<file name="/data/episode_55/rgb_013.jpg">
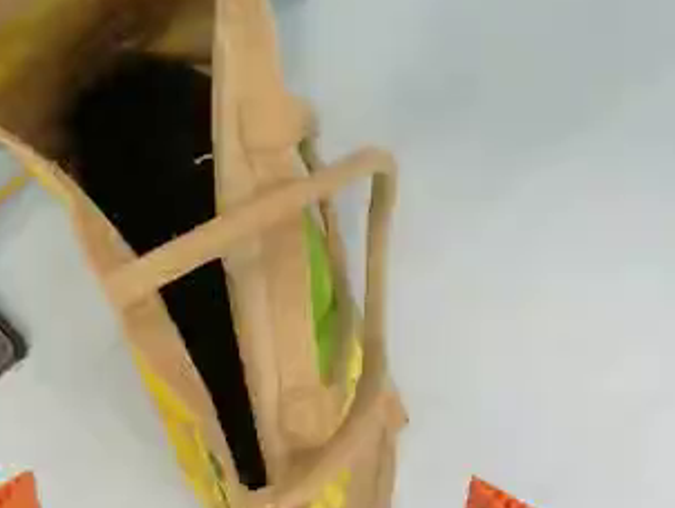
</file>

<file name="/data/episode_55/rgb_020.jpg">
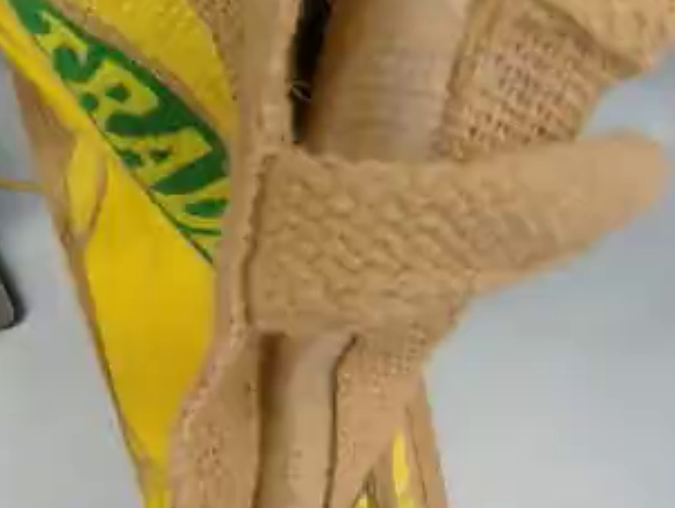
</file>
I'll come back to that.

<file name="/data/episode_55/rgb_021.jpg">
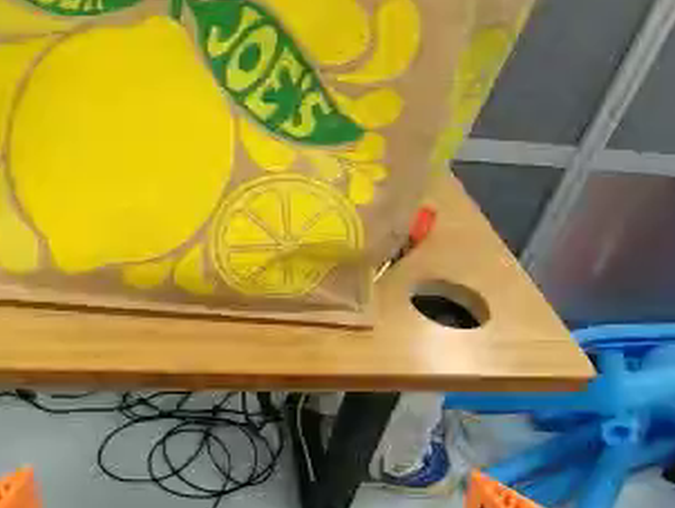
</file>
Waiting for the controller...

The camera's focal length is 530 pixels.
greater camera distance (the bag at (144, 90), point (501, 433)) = Point (501, 433)
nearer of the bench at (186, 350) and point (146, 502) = The bench at (186, 350)
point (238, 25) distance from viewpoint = 0.414 meters
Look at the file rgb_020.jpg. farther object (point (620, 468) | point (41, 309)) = Point (620, 468)
